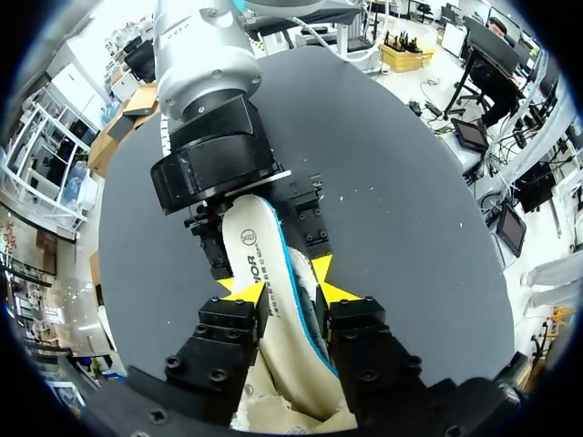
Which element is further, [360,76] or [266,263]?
[360,76]

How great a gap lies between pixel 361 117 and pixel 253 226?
22.9cm

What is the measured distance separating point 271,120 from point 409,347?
1.171 ft

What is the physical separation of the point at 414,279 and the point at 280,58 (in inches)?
19.81

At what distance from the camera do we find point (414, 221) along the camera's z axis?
192 mm

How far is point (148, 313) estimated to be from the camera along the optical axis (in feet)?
0.656

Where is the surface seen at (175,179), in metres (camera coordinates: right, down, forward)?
(-0.056, -0.016, 0.078)

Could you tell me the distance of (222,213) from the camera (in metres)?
0.165

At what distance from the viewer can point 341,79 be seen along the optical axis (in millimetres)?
289

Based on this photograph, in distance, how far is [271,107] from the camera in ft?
0.927

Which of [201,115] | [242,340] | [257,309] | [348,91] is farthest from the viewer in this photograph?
[348,91]

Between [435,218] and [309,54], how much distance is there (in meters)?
0.438

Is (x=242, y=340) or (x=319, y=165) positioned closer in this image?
(x=242, y=340)

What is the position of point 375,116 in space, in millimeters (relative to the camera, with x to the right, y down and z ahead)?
(126, -149, 248)

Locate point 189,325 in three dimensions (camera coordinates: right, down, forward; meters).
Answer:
(-0.133, 0.143, 0.188)

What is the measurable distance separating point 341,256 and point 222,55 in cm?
21.1

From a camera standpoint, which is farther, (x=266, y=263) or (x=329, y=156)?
(x=329, y=156)

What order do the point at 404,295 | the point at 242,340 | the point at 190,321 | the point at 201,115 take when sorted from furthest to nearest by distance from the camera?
the point at 190,321, the point at 404,295, the point at 201,115, the point at 242,340

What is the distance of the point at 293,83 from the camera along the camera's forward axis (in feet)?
0.986

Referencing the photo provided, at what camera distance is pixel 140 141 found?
0.340 m

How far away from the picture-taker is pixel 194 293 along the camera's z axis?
202 millimetres

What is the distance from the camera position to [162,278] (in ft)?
0.704

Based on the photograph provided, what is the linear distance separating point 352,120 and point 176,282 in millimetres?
335
